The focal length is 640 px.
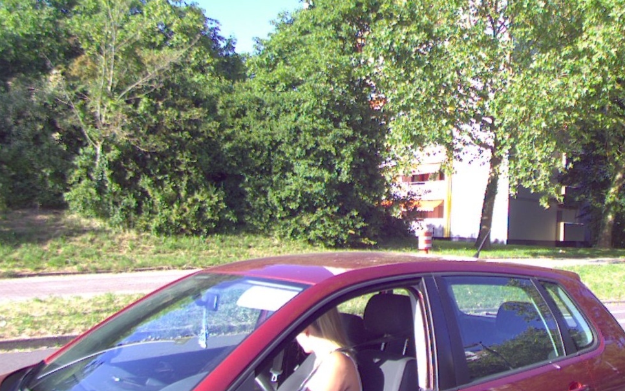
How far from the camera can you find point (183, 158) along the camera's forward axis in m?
21.0

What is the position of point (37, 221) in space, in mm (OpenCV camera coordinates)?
(-7754, 764, 19011)

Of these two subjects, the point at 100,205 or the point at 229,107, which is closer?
the point at 100,205

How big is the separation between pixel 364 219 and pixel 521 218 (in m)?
24.1

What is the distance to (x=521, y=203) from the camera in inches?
1766

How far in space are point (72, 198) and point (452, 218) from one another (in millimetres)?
32998

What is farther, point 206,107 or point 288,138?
point 288,138

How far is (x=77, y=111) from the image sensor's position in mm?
19991

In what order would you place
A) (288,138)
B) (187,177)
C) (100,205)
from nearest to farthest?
(100,205)
(187,177)
(288,138)

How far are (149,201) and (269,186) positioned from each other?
3.87 m

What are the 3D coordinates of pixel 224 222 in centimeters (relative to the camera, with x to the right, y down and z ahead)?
(-288, 88, 2165)

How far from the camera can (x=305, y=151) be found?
2236cm

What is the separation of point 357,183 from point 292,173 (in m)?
2.49

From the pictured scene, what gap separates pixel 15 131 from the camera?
20608 mm

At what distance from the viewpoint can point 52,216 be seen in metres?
19.5

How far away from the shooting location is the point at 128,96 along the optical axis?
811 inches

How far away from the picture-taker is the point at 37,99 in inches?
812

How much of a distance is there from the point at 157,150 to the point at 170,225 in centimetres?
293

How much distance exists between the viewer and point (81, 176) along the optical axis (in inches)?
798

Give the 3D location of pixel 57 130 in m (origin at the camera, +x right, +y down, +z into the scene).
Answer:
(-7.87, -1.90, 20.90)

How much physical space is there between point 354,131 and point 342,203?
108 inches

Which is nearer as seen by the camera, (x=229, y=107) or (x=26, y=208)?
(x=26, y=208)

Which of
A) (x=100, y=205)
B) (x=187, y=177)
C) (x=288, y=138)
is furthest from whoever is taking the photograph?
(x=288, y=138)
